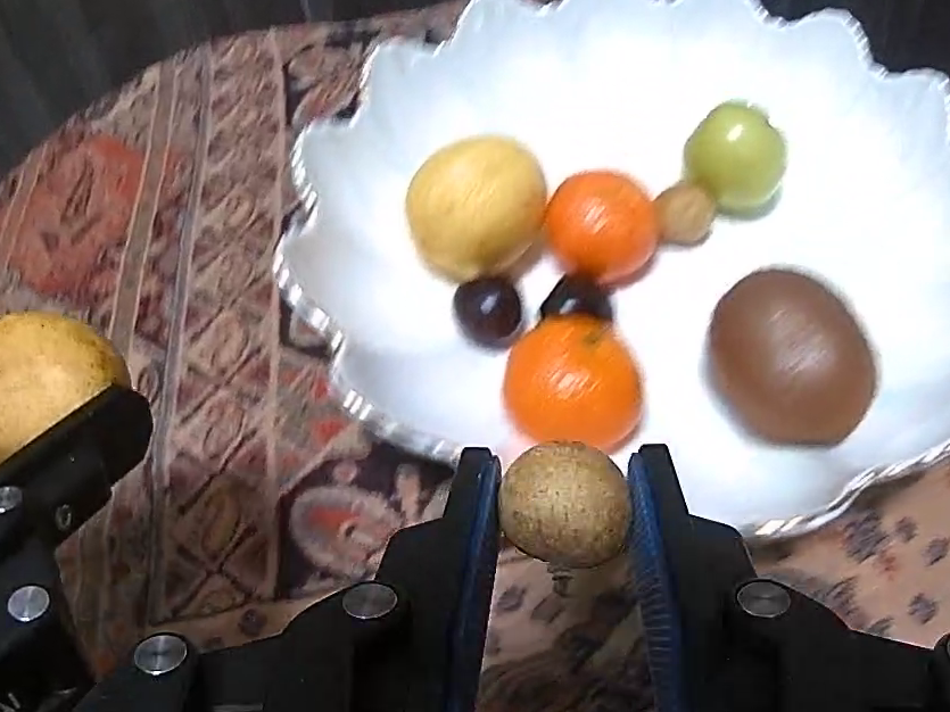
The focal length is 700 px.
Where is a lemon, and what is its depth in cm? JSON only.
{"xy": [479, 190], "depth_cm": 26.0}
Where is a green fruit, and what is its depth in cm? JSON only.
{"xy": [737, 149], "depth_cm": 28.3}
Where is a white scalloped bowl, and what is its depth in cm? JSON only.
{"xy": [895, 215], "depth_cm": 28.1}
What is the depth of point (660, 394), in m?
0.258
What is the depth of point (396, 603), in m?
0.075
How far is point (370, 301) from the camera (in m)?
0.254
